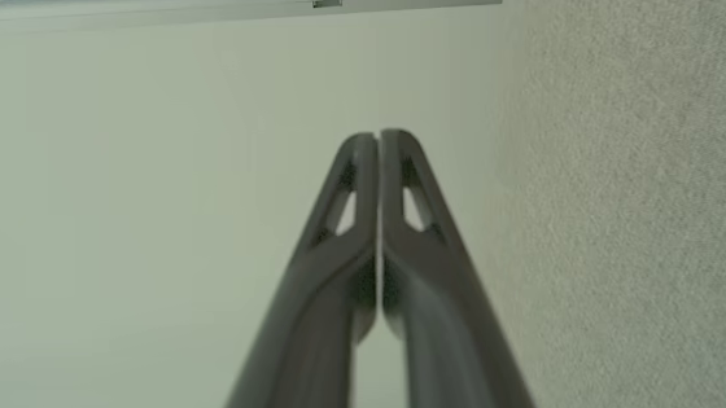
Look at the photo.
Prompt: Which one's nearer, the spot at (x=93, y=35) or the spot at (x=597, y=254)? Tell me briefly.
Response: It looks like the spot at (x=597, y=254) is nearer.

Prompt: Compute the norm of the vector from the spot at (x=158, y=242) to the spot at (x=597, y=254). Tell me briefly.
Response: Best guess: 80.2 centimeters.

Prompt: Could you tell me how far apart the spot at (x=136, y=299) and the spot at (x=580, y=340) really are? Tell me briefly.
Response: It's about 86.9 centimeters.

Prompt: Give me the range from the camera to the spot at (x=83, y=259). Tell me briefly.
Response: Around 99.5 centimeters.

